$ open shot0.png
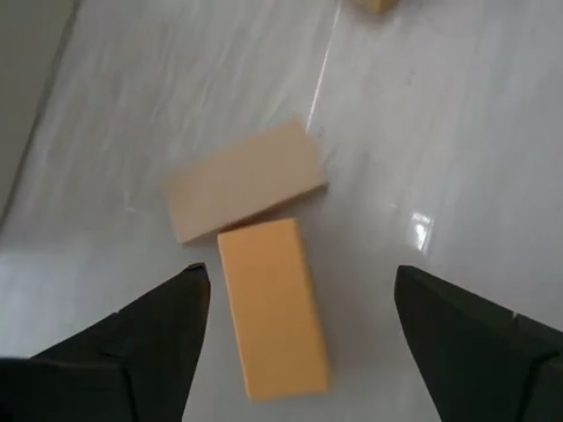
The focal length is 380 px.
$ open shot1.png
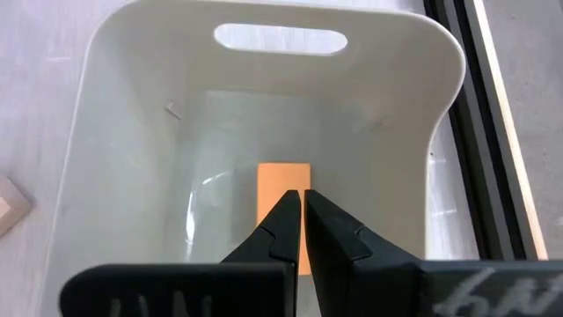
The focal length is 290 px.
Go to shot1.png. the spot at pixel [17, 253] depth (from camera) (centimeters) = 17.4
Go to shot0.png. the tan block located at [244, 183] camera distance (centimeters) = 14.4
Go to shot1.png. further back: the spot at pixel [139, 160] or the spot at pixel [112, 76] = spot at pixel [139, 160]
